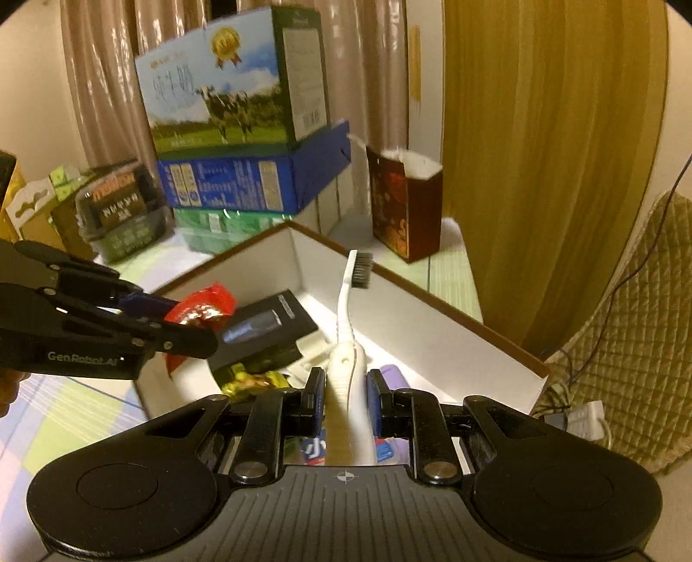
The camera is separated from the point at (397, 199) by 0.442 m.
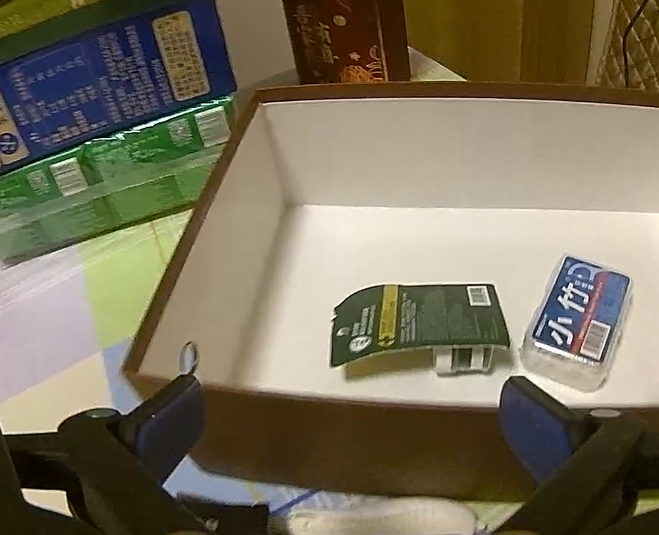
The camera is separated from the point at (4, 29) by 0.341 m.
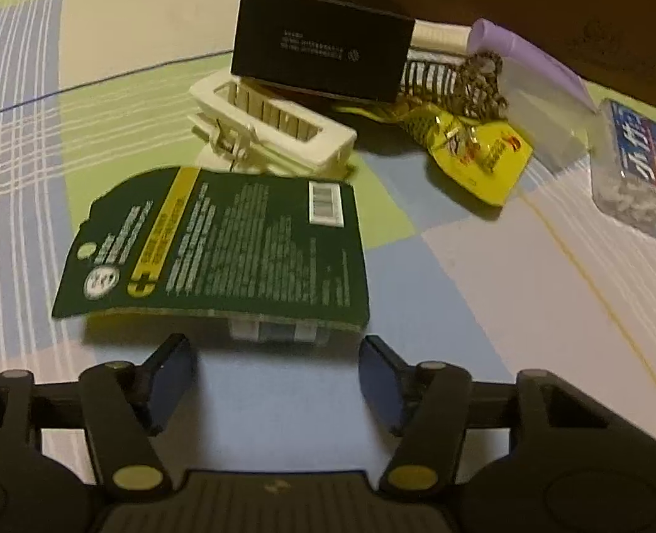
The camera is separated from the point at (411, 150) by 0.223 m.
